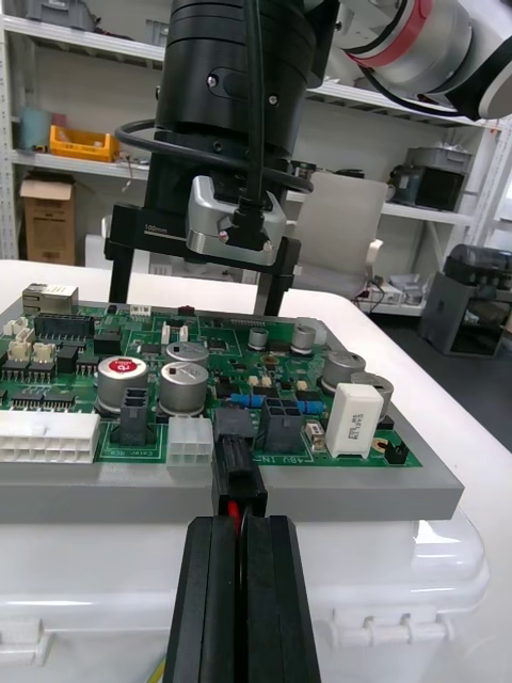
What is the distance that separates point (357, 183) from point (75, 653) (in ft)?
7.918

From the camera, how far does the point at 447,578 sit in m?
0.158

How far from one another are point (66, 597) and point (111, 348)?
0.343 feet

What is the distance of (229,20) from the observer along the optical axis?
206 millimetres

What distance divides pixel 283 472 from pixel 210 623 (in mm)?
59

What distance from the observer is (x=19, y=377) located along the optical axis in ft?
0.560

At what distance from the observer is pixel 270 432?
141 mm

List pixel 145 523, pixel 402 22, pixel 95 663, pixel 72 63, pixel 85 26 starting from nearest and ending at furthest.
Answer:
pixel 145 523 → pixel 95 663 → pixel 402 22 → pixel 85 26 → pixel 72 63

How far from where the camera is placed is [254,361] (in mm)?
210

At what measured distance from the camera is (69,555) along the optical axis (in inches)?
5.19

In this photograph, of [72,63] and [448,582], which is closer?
[448,582]

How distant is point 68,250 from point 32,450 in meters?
2.494

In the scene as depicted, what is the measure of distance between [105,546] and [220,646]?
2.75 inches

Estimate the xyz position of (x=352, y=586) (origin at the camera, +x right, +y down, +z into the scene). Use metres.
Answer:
(0.036, 0.089, 0.150)

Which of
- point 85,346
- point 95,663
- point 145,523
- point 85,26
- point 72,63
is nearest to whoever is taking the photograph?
point 145,523

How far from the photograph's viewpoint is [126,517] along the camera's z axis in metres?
0.127

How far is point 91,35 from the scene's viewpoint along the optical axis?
199.0 cm

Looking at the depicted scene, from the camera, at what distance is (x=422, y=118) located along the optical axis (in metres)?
2.813

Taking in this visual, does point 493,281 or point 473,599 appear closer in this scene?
point 473,599

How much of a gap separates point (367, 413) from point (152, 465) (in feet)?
0.237

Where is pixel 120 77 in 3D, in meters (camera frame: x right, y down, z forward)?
(-0.778, -1.546, 2.436)

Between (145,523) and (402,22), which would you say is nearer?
(145,523)

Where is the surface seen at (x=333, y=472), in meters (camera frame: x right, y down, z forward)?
(0.027, 0.044, 0.138)
